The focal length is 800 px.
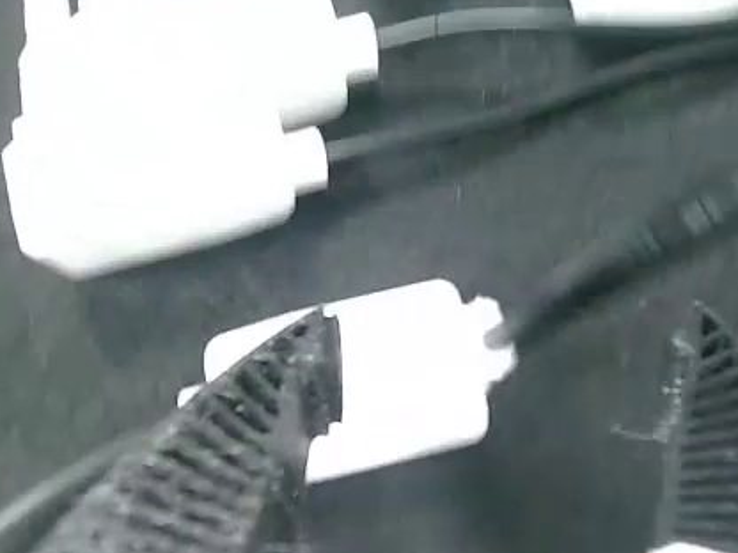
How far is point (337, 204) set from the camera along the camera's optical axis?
170 millimetres

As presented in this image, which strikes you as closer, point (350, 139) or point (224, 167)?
point (224, 167)

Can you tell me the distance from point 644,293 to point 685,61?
0.05 m

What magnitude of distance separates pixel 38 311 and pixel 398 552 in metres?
0.09

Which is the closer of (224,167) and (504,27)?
(224,167)

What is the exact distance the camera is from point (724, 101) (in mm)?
172

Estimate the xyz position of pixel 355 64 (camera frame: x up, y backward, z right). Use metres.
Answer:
(0.041, -0.156, -0.003)

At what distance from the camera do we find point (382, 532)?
0.16m

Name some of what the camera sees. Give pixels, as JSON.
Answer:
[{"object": "thick black cord", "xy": [657, 241]}]

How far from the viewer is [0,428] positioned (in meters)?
0.17

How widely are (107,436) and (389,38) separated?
10.0 cm

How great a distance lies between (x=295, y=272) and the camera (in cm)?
16.8

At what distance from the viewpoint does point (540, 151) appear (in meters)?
0.17

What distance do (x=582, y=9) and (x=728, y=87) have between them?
3.7 centimetres

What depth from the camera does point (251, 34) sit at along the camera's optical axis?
14.9 cm

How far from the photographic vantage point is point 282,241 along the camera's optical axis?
0.17 metres

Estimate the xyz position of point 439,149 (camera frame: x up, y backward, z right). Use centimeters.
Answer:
(2.7, -17.2, 1.5)

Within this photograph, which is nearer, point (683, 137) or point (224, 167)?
point (224, 167)
